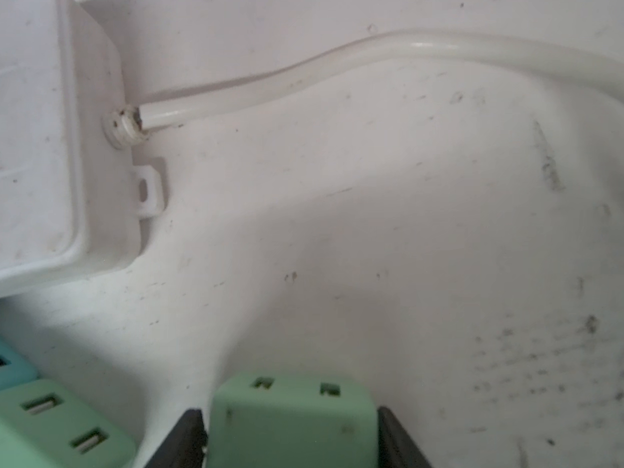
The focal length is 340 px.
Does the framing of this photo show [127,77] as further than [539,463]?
Yes

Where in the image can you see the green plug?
(291, 462)

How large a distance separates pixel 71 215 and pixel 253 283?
53 millimetres

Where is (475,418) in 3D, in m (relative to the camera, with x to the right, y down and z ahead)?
(0.045, 0.048, 0.098)

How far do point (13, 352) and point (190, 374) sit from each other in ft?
0.195

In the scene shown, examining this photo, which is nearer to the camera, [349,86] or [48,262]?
[48,262]

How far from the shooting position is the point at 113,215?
9.4 centimetres

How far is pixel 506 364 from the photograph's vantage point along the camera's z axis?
10.0 centimetres

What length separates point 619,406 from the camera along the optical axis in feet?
0.318

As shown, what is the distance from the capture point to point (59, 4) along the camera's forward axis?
9.1 cm

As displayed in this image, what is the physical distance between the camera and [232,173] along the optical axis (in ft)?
0.367

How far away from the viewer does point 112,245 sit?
0.093 metres

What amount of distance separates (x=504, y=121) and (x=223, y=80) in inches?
3.64

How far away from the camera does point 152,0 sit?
0.123 m

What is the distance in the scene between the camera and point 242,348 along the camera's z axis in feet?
0.342

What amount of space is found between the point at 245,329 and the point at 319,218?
4.0 cm

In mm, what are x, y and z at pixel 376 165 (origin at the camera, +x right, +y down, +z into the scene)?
(20, -20, 109)
